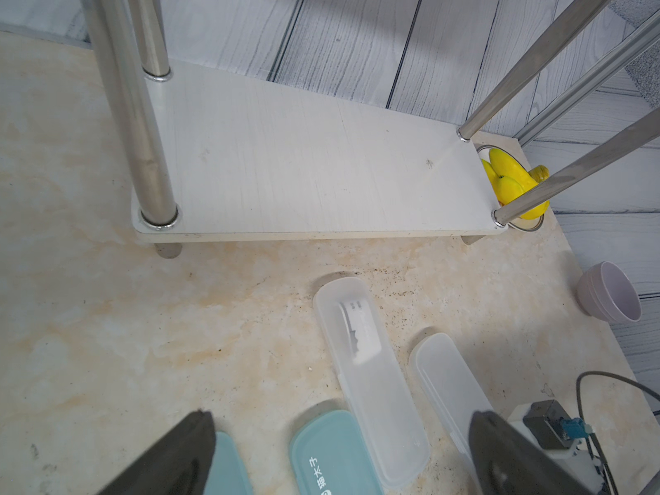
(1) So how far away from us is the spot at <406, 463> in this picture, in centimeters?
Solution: The spot at <406, 463> is at a depth of 29.0 centimetres.
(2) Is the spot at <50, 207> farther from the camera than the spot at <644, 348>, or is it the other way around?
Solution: Comparing the spot at <50, 207> with the spot at <644, 348>, the object at greater depth is the spot at <644, 348>.
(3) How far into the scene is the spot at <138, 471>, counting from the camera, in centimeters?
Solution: From the look of it, the spot at <138, 471> is 6.4 centimetres from the camera.
